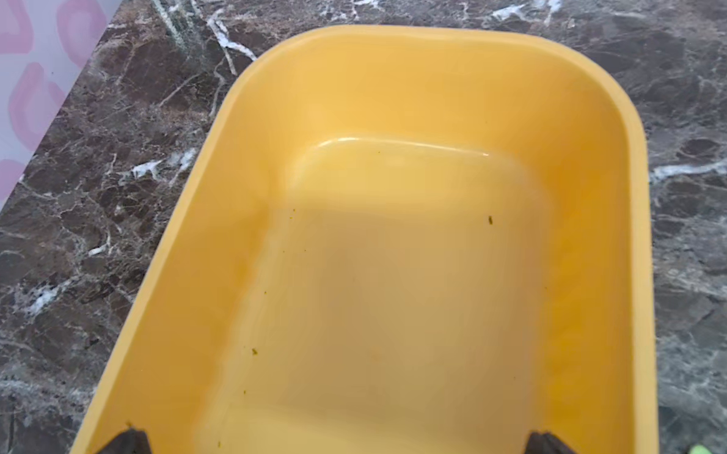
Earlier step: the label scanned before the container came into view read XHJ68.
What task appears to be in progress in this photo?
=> Possibly placing items into a container
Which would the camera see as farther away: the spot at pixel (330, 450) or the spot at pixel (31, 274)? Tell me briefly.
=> The spot at pixel (31, 274) is the farther one.
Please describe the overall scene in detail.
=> A yellow-orange plastic container with rounded corners rests on a dark, marble-patterned surface with white veins. Its interior is empty apart from a few small dark specks. A pink patterned item is partly visible at the upper left, and dark tips appear along the bottom edge.
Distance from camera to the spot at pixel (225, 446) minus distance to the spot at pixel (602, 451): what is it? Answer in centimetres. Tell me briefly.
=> The spot at pixel (225, 446) is 5.2 cm farther back.
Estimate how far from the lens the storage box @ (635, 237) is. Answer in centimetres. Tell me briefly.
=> About 13.5 cm from the camera.
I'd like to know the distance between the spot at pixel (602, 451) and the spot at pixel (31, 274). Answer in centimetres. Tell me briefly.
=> About 28.4 cm apart.
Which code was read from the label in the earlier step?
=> The label read XHJ68.
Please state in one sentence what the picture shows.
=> The picture shows a yellow-orange plastic container, empty except for a few dark specks, on a dark marble-patterned surface.
